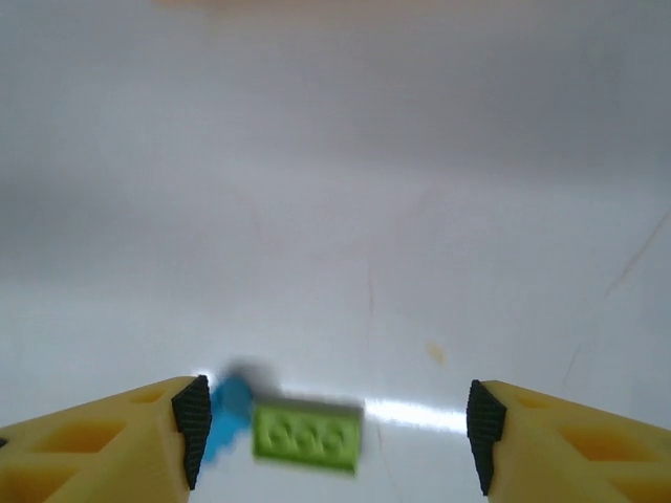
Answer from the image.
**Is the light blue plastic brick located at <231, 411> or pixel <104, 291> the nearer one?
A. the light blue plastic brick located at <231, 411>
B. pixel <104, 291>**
A

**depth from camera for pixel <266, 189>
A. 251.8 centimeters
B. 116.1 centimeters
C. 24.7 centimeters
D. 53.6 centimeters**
C

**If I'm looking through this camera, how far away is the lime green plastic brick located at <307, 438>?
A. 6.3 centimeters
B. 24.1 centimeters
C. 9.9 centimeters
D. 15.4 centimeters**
B

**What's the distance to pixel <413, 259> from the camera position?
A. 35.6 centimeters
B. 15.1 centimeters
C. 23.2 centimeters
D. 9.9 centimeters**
C

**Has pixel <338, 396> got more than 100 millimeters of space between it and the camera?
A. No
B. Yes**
B

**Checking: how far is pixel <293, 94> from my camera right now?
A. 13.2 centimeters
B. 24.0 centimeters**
B

